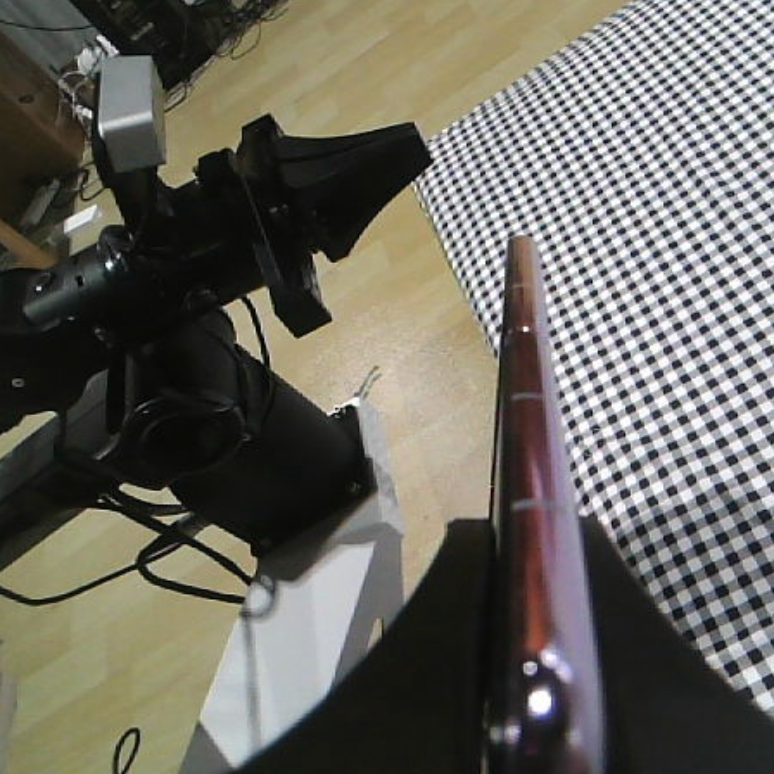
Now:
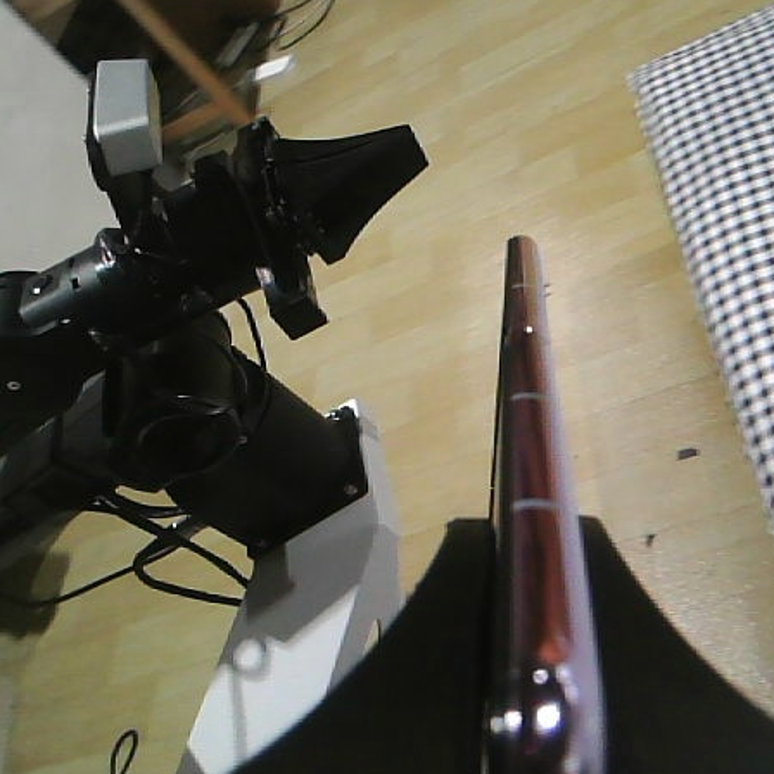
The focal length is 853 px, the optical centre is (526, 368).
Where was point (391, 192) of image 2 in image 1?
moved
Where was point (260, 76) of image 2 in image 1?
[69, 228]
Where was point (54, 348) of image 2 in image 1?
moved
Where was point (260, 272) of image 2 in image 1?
moved
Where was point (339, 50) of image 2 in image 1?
hidden
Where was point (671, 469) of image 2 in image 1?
hidden
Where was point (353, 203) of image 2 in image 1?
moved
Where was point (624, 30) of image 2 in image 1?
hidden
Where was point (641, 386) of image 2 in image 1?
[475, 438]
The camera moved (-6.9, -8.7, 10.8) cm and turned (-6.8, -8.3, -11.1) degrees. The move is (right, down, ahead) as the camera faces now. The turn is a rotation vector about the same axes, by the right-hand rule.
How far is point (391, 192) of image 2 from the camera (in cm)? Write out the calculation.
In image 1: it moved, so can't triangulate
Depth: about 44.2 cm
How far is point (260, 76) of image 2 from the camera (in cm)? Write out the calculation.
In image 1: (69, 228)
Lens distortion: small
With the camera's turn undone = (69, 228) rotated by (6.8, 8.3, 11.1) degrees = (248, 62)
Disparity in y = 62 - 76 = -14 px
Pixels from centre = 62 - 368 = -306 px
Depth = (focal length * move down - pixels from centre * move ahead) / disparity = (853 * (-8.7) - (-306) * 10.8) / (-14) = (-7421.1 - (-3304.8)) / (-14) = -4116.3 / (-14) = 294.0 cm
